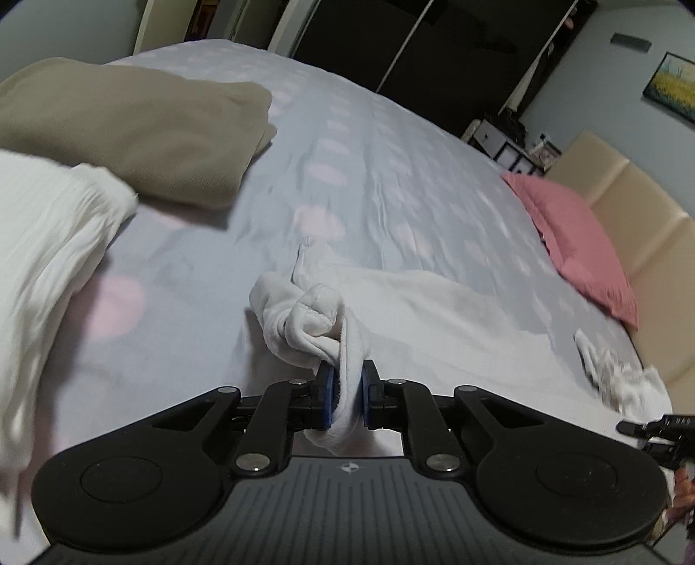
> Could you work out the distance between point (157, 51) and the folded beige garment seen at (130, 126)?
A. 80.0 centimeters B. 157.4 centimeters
A
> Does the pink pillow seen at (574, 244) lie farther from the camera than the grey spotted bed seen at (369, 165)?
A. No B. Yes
B
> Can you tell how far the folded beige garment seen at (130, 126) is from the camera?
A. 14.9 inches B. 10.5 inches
B
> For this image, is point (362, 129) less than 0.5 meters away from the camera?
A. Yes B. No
B
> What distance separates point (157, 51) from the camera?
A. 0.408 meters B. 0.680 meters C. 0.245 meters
B
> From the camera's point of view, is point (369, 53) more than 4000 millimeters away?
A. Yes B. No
B
